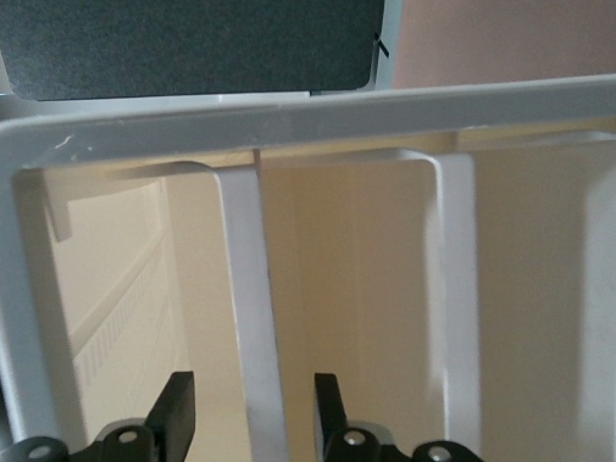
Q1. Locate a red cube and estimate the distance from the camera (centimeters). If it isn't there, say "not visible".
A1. not visible

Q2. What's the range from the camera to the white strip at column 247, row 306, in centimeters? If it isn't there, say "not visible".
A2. 13.9 centimeters

